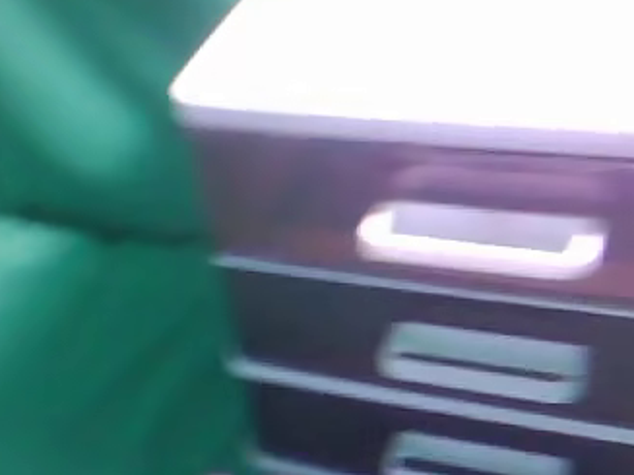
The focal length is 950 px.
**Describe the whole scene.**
A dark drawer unit with a bright white top and pale handles fills the right side of the view. Smooth, shiny green material covers the area to its left. The image is blurry, and the top surface is washed out by light.

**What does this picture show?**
It shows a blurry close view of a dark set of drawers with pale handles and a white top, next to shiny green material.

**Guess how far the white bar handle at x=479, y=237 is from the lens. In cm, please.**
Approximately 45.6 cm.

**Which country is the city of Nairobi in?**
Nairobi is in Kenya.

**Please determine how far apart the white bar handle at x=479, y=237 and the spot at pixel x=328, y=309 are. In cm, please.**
About 11.1 cm.

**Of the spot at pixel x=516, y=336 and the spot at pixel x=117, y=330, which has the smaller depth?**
The spot at pixel x=516, y=336, by the look of it.

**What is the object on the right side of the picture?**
A dark drawer unit with a white top

